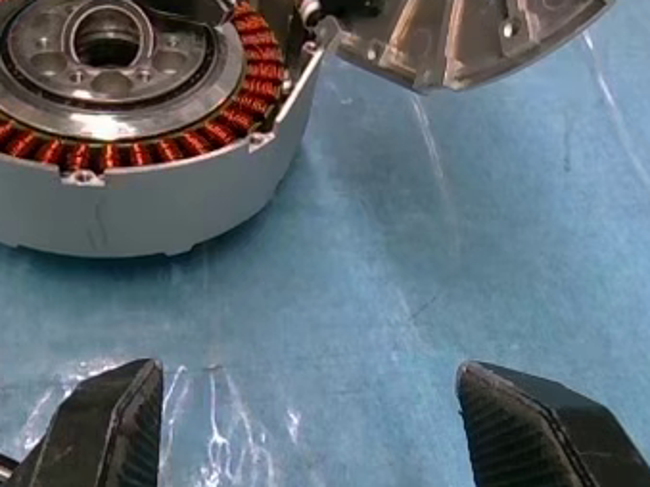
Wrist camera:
Which is closer to the camera if you compare the housing located at x=98, y=186 and point x=232, y=39?

The housing located at x=98, y=186

Which is more close to camera, point x=336, y=144 or point x=16, y=54?

Point x=16, y=54

is point x=173, y=91 behind point x=89, y=183 depth-wise
(yes/no)

Yes

point x=487, y=428 further from lens than point x=91, y=338
(yes/no)

No

Say how far point x=232, y=39 is from the housing located at x=98, y=186.

About 2.1 in

